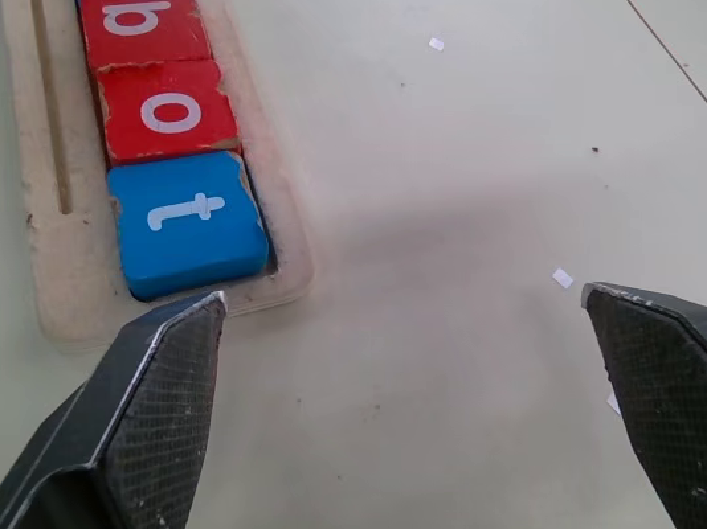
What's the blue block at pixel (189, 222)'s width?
3.1 cm
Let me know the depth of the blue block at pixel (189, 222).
12.0 cm
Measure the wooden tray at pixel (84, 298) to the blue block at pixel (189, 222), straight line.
2.8 cm
